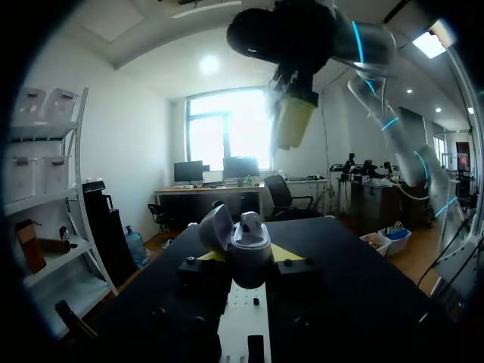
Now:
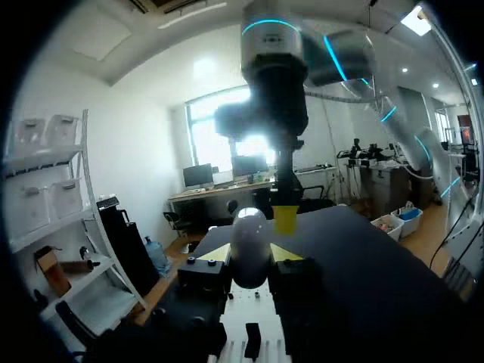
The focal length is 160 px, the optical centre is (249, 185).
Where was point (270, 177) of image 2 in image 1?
[260, 182]
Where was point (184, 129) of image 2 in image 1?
[181, 124]
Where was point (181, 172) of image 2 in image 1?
[171, 166]
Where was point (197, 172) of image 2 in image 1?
[187, 168]
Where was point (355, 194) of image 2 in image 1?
[343, 209]
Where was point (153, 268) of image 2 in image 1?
[131, 259]
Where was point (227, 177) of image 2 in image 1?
[216, 177]
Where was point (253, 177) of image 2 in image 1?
[243, 180]
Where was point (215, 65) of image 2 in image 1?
[220, 63]
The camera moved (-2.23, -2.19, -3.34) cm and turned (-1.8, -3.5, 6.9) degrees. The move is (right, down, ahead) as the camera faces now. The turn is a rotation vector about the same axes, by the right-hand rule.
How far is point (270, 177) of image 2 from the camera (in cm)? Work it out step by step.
Match in image 1: (260, 182)
Lens distortion: small
With the camera's turn undone = (260, 182) rotated by (1.8, 3.5, -6.9) degrees = (269, 175)
Parallax in y = 175 - 177 = -2 px, too small to triangulate
Depth by eye ~ 225.4 cm
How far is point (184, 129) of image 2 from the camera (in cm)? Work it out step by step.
Match in image 1: (181, 124)
Lens distortion: too large to triangulate
Depth by eye ~ 270.2 cm
